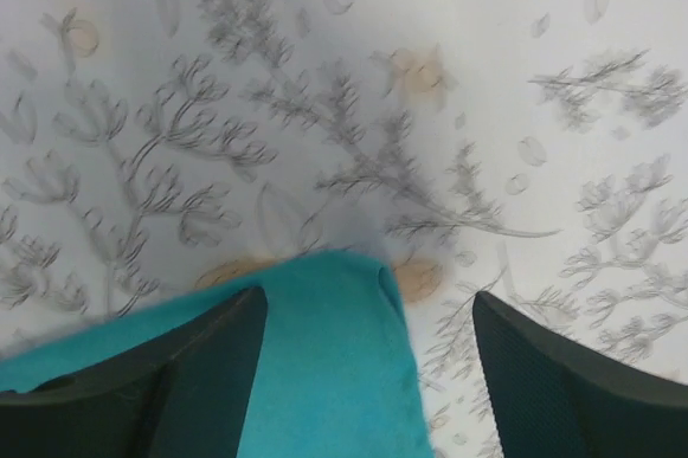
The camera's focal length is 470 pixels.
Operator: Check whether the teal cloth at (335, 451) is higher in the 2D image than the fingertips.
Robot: No.
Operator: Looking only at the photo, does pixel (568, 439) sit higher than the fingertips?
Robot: No.
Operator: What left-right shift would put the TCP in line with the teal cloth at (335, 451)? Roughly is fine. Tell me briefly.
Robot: Should be 12 millimeters to the left.
